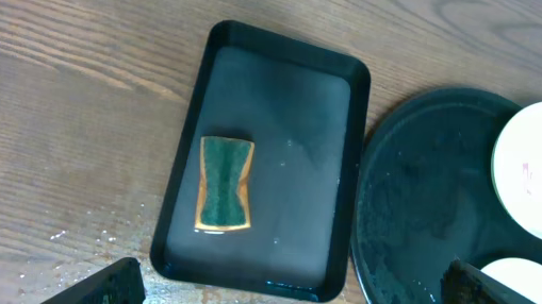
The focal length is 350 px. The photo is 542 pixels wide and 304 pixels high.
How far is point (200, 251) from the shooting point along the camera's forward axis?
356 millimetres

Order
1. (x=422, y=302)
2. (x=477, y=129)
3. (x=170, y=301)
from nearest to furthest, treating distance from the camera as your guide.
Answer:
(x=170, y=301)
(x=422, y=302)
(x=477, y=129)

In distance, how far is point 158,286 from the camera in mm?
343

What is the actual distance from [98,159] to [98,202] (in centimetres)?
4.3

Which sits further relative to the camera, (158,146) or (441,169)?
(441,169)

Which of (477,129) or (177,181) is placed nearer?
(177,181)

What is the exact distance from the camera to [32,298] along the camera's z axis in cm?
32.3

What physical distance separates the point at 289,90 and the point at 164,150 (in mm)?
158

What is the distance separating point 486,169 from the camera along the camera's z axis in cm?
43.8

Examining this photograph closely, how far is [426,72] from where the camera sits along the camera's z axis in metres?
0.461

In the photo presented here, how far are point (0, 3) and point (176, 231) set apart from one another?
30.1cm

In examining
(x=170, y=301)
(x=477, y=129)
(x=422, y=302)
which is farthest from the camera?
(x=477, y=129)

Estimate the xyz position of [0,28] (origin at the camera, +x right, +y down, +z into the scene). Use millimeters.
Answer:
(-278, -128, 373)

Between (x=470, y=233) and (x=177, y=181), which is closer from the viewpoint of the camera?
(x=177, y=181)

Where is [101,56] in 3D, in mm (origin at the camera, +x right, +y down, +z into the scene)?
(-182, -103, 385)

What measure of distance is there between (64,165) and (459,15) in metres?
0.549

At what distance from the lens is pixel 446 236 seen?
407 mm

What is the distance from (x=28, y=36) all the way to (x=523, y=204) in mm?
619

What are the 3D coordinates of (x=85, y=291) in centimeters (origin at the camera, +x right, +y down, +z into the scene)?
(-3.8, 2.9, 7.4)

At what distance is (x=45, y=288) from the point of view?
32.6cm

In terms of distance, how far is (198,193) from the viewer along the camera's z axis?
36.9 centimetres

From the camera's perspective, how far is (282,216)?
14.95 inches

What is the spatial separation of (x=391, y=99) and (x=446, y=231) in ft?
0.586
